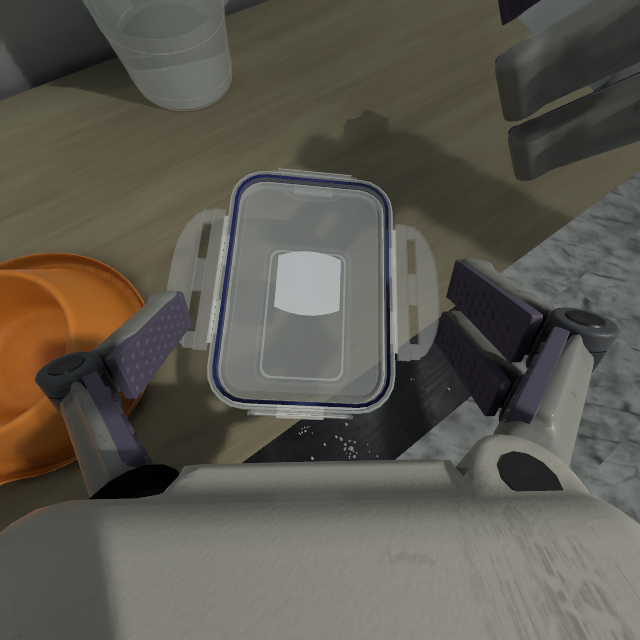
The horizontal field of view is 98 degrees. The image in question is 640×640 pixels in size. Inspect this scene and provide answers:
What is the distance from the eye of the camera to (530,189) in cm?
26.9

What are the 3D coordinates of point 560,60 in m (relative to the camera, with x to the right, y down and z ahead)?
(0.072, -0.078, 0.082)

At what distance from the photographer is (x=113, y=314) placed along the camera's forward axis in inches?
7.56

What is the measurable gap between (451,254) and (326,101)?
0.646 ft

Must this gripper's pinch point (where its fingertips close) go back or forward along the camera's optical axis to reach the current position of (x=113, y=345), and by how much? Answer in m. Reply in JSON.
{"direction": "back", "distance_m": 0.040}

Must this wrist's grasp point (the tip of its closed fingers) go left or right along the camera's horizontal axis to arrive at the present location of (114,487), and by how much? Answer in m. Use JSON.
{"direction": "left", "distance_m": 0.035}

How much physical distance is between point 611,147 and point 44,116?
1.310 ft

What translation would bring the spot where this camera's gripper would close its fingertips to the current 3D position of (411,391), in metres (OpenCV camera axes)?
(0.217, 0.175, 0.515)

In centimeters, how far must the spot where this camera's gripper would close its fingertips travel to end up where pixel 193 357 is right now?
12.8

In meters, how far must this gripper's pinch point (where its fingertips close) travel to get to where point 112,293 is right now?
0.170

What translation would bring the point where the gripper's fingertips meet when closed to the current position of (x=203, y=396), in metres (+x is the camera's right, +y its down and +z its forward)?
(-0.084, 0.063, 0.073)

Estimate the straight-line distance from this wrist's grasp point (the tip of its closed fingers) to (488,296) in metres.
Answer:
0.070

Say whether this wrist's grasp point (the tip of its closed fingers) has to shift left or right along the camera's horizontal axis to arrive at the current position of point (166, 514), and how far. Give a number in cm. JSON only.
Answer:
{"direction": "left", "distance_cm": 1.7}

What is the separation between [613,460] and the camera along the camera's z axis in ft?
3.641

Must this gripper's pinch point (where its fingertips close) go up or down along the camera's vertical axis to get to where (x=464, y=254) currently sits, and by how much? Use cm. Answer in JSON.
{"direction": "up", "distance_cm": 5.2}

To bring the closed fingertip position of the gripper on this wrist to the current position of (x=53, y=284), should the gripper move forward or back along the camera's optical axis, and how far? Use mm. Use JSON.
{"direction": "forward", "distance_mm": 42}

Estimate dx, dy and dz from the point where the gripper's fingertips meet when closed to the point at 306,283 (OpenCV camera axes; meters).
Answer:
(-0.006, -0.014, 0.027)

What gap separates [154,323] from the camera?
104mm

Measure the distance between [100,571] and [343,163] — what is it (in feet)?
0.960

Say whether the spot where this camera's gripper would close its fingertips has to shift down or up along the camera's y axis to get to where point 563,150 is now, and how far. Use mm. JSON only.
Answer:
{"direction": "up", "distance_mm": 56}
